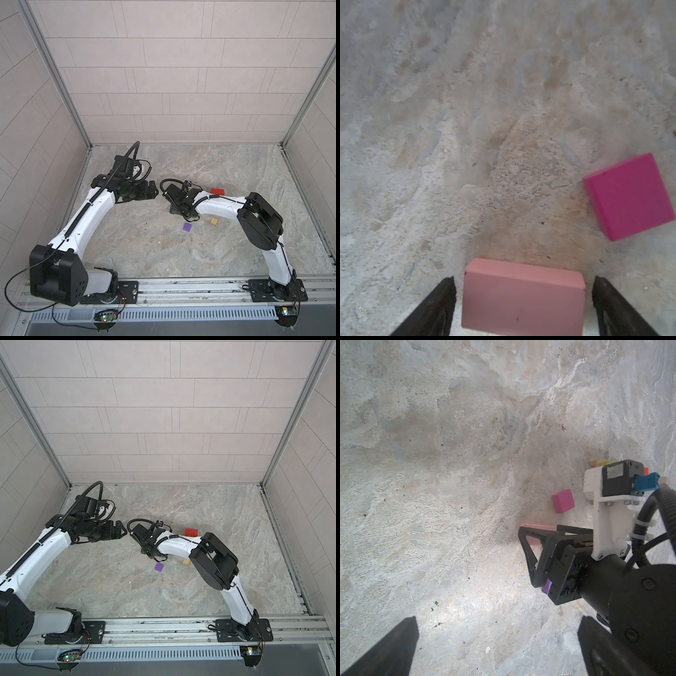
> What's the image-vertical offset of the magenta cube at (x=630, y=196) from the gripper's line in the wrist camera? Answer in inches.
1.7 inches up
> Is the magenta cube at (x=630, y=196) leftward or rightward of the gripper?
right
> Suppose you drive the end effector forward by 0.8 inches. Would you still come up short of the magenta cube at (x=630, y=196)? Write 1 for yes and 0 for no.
0
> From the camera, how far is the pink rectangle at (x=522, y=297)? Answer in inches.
3.6 inches
